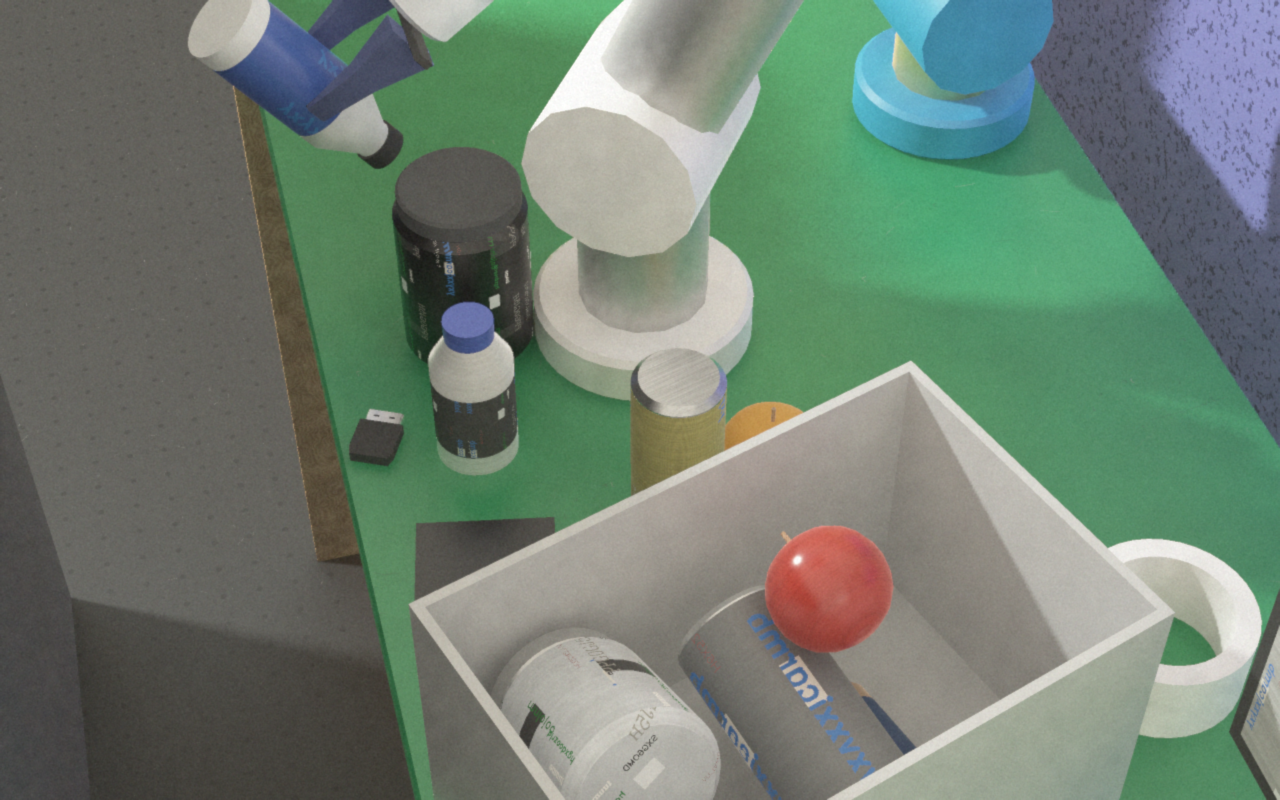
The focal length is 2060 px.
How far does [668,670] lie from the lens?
113.0cm

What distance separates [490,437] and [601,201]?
0.158 m

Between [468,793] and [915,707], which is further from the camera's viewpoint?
[915,707]

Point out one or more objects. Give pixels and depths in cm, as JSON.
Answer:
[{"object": "can", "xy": [782, 703], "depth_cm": 100.4}, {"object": "plug", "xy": [377, 438], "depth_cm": 126.5}]

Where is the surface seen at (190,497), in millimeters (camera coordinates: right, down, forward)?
(-528, 115, 2417)

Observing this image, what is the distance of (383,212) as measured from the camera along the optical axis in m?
1.426

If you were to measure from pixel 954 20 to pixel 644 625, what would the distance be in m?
0.520

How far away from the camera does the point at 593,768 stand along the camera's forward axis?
3.108 ft

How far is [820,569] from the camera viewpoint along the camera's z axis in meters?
0.984

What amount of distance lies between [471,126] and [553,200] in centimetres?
30.0

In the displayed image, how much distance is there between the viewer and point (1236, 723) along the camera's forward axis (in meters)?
1.005

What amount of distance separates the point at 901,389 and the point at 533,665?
0.806 feet

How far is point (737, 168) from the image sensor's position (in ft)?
4.788

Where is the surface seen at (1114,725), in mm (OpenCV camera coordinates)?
(233, 160, 1011)

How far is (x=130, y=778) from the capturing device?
214.5cm

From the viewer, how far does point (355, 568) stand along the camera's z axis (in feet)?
7.682

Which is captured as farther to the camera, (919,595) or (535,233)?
(535,233)

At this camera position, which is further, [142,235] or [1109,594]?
[142,235]
